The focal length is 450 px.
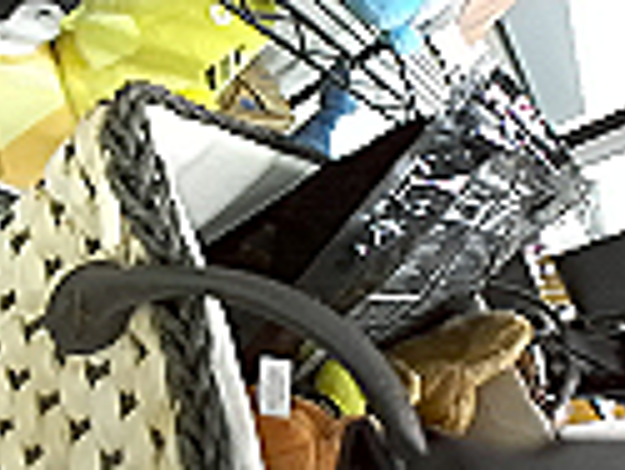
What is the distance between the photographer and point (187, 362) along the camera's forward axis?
12.6cm

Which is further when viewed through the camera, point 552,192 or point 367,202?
point 552,192

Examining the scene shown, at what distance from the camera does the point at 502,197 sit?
301mm

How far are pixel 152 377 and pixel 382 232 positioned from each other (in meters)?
0.157

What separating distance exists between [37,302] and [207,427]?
0.084 m

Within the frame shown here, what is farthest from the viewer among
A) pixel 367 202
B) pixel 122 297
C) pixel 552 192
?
pixel 552 192

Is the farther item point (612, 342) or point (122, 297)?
point (612, 342)

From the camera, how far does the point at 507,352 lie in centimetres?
35.2

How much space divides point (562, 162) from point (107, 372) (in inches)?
12.62

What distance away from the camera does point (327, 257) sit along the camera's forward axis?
240mm

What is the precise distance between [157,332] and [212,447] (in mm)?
36

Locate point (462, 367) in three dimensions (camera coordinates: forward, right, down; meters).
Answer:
(0.353, 0.118, 0.104)

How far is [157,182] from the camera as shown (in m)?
0.149

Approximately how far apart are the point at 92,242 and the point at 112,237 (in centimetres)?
1.1

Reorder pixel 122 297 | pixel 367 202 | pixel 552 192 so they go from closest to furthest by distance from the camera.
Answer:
pixel 122 297
pixel 367 202
pixel 552 192

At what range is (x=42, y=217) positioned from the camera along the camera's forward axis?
6.48 inches

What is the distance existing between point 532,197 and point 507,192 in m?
0.040

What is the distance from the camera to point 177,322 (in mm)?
130

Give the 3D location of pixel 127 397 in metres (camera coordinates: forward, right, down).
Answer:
(0.131, -0.056, 0.049)

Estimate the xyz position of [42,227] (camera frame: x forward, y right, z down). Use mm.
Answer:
(164, -101, -3)

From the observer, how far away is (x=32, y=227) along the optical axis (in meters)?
0.167

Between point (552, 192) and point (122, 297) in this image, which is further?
point (552, 192)

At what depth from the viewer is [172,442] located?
12.1 cm
